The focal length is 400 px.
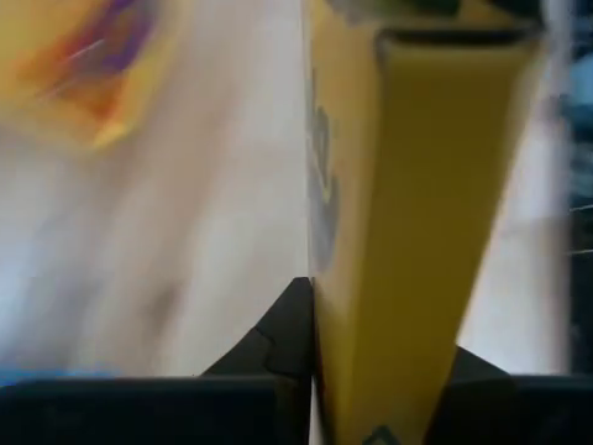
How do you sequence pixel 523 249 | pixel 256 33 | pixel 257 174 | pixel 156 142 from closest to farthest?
pixel 156 142, pixel 257 174, pixel 256 33, pixel 523 249

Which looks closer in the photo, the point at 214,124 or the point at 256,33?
the point at 214,124

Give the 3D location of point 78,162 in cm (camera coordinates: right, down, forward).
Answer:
(-12.8, -3.5, 23.3)

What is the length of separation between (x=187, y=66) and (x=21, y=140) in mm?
114

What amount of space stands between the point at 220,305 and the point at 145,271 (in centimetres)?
4.9

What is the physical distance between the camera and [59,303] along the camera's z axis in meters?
0.21

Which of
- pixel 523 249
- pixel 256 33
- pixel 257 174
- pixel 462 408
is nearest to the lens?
pixel 462 408

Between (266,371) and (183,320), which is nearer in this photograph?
(266,371)

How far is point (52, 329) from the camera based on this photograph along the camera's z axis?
208 millimetres

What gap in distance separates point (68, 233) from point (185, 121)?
0.332 ft

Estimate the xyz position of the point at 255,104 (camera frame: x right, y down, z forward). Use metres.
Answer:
(-0.030, -0.086, 0.291)

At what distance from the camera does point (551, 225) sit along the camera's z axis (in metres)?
0.39

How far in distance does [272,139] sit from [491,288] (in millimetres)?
222

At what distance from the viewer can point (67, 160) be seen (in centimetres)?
23.2

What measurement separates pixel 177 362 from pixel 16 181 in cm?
13.5

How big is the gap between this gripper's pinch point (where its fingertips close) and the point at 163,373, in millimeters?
156

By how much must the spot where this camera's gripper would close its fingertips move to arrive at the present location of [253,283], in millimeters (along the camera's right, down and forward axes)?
(-37, 19, 148)

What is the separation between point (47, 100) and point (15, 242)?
0.09 m

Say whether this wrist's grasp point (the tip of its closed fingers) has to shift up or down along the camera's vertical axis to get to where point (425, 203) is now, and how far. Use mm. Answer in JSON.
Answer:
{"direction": "up", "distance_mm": 22}

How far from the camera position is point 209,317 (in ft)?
0.79

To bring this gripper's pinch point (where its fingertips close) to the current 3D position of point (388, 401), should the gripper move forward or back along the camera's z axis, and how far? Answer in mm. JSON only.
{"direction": "back", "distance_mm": 57}

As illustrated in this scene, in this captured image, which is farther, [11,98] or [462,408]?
[11,98]

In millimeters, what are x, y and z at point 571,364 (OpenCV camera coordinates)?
(245, 126, 352)

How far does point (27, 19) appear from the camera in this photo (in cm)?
24.2

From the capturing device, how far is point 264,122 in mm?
291

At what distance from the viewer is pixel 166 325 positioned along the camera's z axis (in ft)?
0.76

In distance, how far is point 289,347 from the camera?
0.218ft
